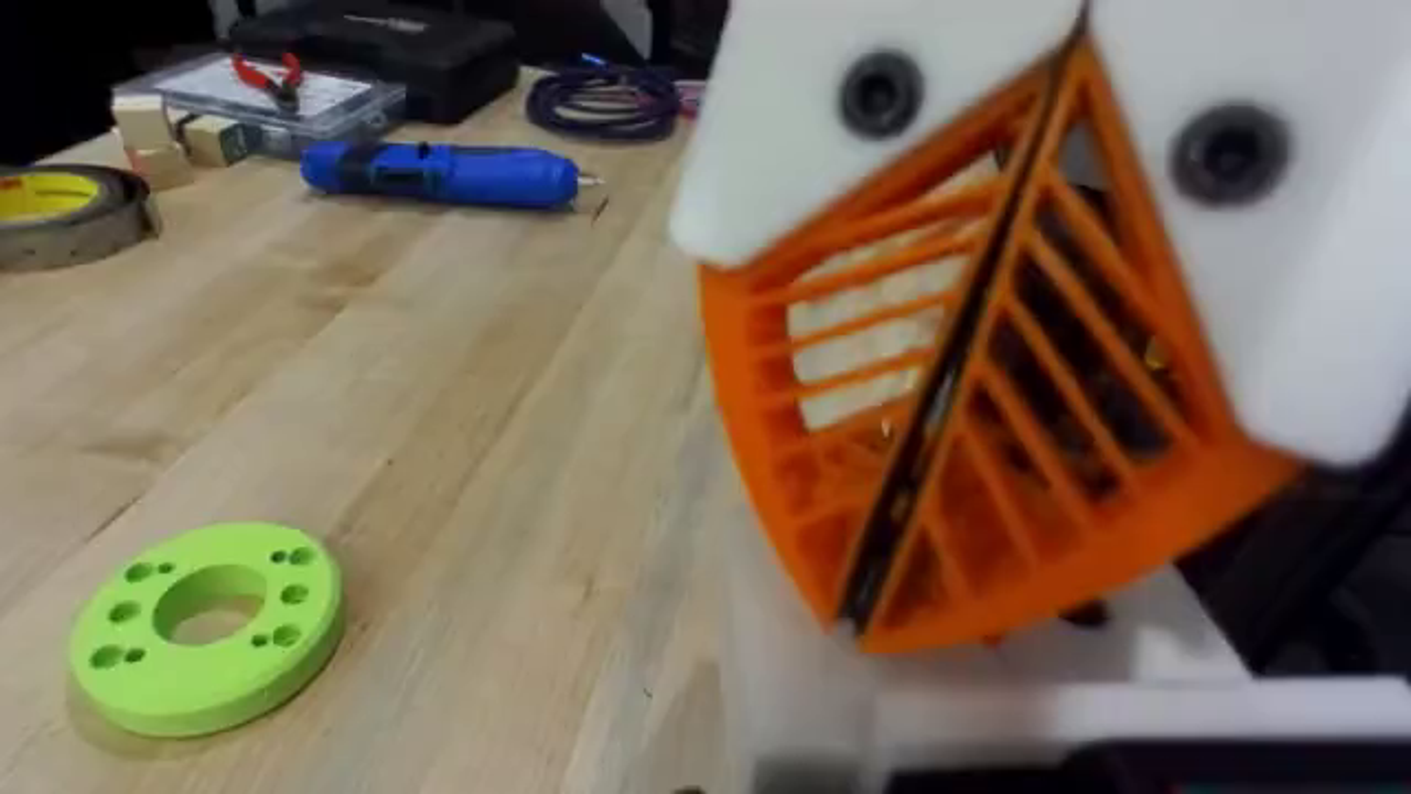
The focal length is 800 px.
Prompt: How far away from the viewer does the screwdriver sit? I need it in inches.
Response: approximately 23.7 in

Prompt: Figure out whether the black case or the yellow tape roll is nearer the camera.
Response: the yellow tape roll

Prompt: For a two-finger grasp, how wide is the screwdriver? I need it in inches.
Response: approximately 1.7 in

Prompt: how far is it the screwdriver at column 444, row 173 to the yellow tape roll at column 67, row 210
I need it in inches.
Response: approximately 9.6 in

Prompt: Report the longest visible dimension of the screwdriver. I need it in inches.
Response: approximately 8.1 in

